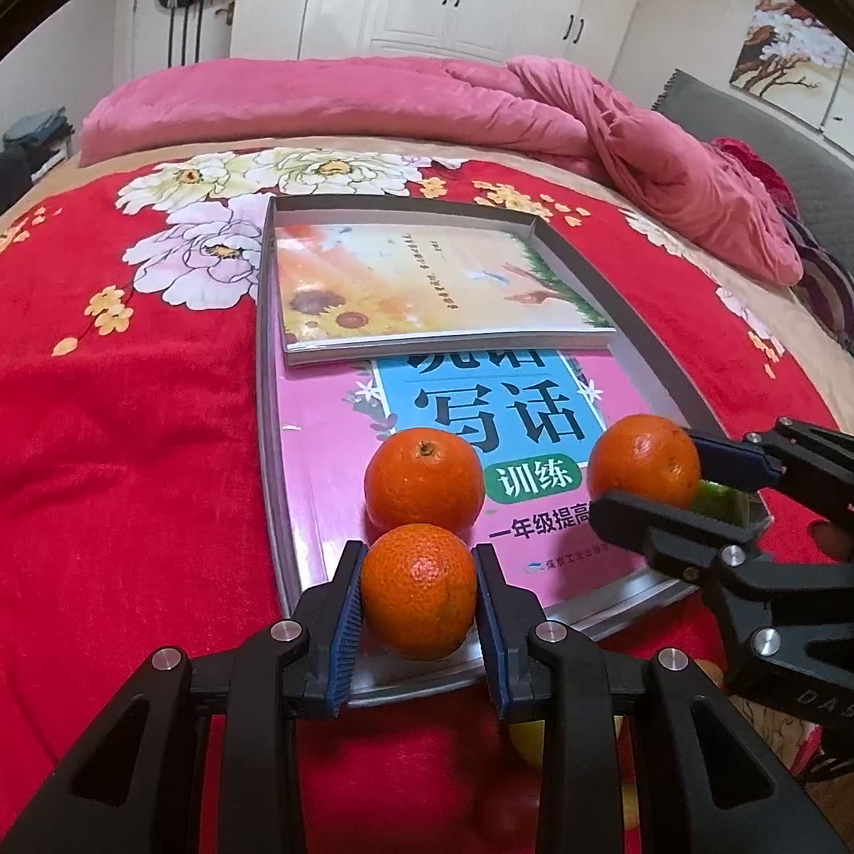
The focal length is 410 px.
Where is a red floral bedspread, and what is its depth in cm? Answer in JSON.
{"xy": [87, 508], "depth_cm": 12.8}
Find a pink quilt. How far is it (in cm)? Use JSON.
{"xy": [667, 161], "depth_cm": 43.0}
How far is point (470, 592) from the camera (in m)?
0.098
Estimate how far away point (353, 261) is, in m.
0.230
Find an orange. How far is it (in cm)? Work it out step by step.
Position in the image: (418, 573)
Edge pixels: (360, 591), (475, 591)
Span in pixels = 475 − 360 = 115 px
Real span ≈ 2.9 cm
Distance = focal length × real span / span in pixels = 410 × 2.9 / 115 = 10.3 cm
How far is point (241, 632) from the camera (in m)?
0.116
